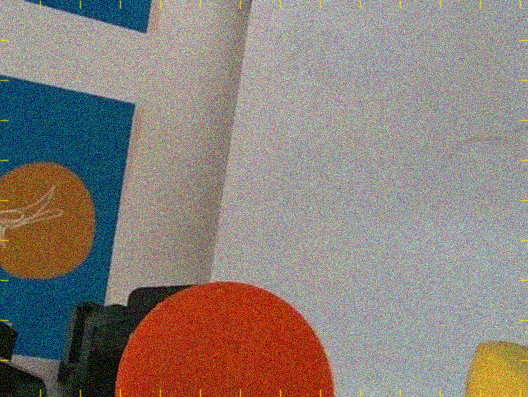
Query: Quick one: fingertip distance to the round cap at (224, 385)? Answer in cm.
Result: 3.7
